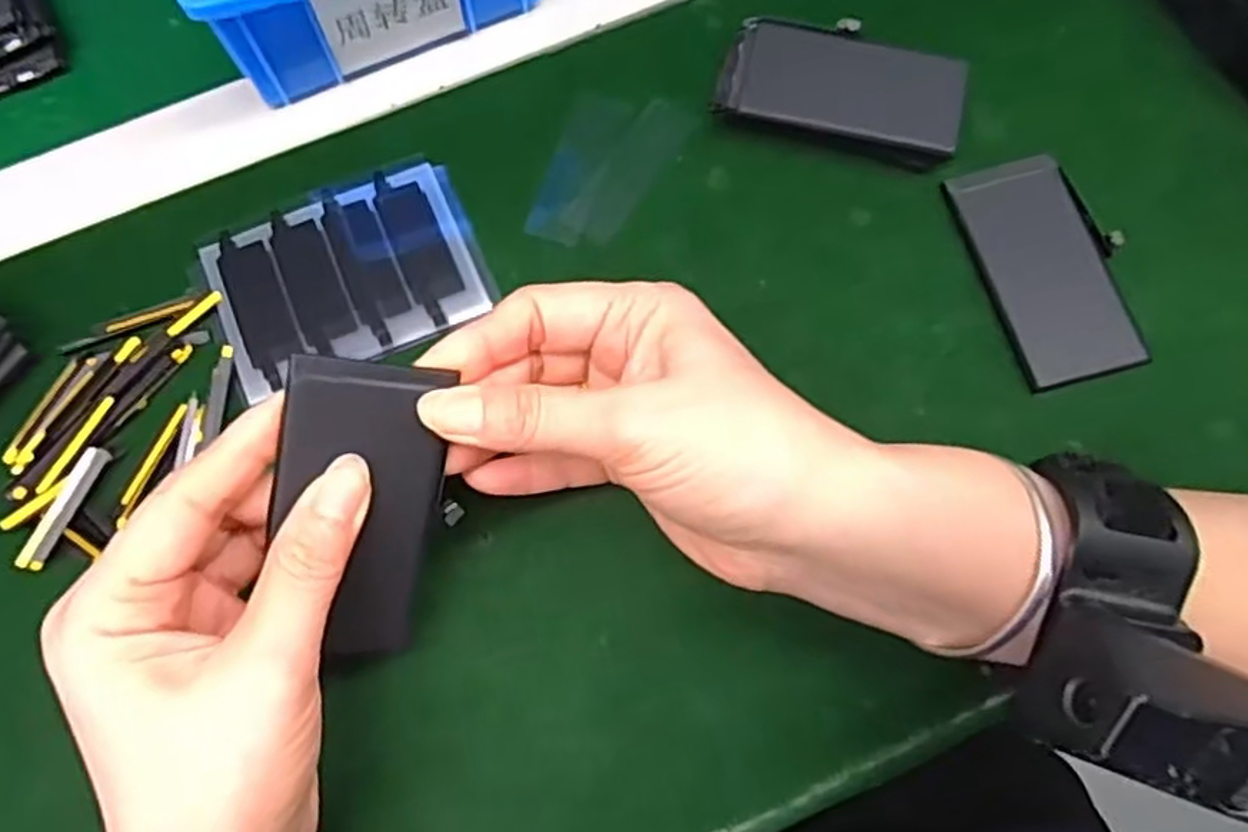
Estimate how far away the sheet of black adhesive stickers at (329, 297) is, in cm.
32.5
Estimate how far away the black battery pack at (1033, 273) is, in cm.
32.3
